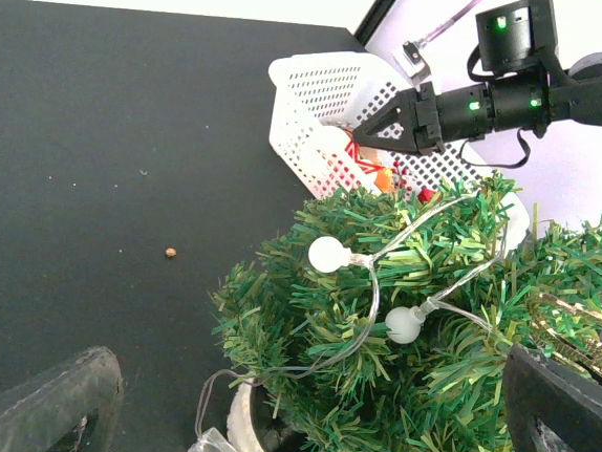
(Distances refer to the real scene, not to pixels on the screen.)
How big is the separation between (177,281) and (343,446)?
0.26 metres

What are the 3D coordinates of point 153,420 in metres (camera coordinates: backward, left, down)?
(-0.308, 0.110, 0.146)

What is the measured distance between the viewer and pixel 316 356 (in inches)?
6.66

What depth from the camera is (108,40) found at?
1.723 feet

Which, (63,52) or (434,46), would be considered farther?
(434,46)

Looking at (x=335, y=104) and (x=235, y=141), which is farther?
(x=335, y=104)

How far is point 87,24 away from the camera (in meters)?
0.53

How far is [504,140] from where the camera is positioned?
833mm

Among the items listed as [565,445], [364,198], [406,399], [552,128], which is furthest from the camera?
[552,128]

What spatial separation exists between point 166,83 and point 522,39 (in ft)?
1.35

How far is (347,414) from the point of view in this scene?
17.2cm

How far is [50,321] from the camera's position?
1.032ft

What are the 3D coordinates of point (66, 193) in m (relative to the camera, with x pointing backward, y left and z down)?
(-0.381, 0.215, -0.030)

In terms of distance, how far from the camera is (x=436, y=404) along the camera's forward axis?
151 mm

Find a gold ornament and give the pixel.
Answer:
[594,338]

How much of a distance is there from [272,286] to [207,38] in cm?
54.7

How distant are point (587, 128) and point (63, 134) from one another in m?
0.83

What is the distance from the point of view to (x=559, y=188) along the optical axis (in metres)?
0.79
